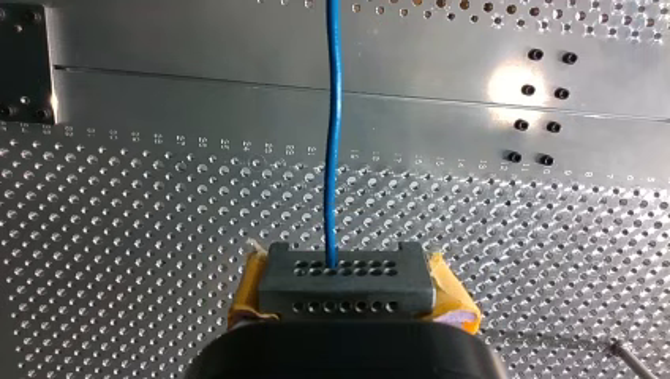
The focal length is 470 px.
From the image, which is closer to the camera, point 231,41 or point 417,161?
point 231,41

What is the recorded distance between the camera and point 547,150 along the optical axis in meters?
0.440

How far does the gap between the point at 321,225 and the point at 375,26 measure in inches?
7.34

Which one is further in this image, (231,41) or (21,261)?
(21,261)

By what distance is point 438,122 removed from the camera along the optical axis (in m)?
0.432

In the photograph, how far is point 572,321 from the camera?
49.6cm

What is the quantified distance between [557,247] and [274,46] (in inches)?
12.99

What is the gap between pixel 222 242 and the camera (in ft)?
1.531

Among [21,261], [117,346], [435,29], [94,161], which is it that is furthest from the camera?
[117,346]

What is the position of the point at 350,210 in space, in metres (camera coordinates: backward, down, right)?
(-0.458, 0.008, 0.012)

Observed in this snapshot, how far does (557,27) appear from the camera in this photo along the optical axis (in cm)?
40.8

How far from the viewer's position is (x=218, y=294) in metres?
0.484

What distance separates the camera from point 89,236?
46.4cm

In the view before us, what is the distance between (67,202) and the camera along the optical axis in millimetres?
454

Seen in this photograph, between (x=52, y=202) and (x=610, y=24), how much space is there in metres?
0.528

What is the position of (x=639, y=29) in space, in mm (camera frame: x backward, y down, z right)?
(-408, -149, 259)

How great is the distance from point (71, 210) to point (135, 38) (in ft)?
0.573

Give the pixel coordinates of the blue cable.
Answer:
(332, 142)
